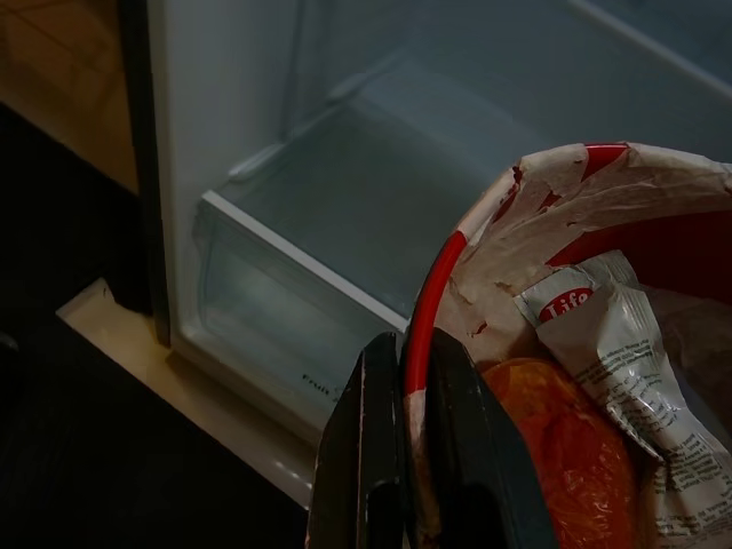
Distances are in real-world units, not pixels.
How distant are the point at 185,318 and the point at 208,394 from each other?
0.121m

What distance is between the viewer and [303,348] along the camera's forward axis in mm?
449

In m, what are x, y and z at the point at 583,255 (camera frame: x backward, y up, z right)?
(-0.134, 0.004, 0.064)

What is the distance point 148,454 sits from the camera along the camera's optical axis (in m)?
0.508

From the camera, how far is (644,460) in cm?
11.9

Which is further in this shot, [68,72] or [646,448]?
[68,72]

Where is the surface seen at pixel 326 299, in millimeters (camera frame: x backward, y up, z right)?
(-365, -23, -30)

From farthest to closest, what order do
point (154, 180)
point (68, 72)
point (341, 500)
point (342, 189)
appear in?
point (68, 72) > point (342, 189) > point (154, 180) > point (341, 500)

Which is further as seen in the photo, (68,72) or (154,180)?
(68,72)

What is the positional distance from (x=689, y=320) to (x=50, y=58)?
106.8 cm

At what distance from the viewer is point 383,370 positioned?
81mm

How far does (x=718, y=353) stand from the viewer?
132 mm

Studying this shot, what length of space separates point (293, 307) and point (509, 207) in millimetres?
320

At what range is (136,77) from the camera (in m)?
0.283

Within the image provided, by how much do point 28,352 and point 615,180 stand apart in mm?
633

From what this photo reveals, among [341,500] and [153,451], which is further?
[153,451]

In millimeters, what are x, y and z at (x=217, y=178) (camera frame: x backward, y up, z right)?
(-381, 75, -121)

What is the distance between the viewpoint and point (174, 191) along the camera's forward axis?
1.141 feet

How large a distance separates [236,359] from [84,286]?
258 mm

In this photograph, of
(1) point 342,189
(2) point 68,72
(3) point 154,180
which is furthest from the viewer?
(2) point 68,72

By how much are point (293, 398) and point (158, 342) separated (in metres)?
0.212

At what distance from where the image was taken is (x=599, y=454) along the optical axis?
115 mm

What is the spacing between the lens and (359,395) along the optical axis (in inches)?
3.01
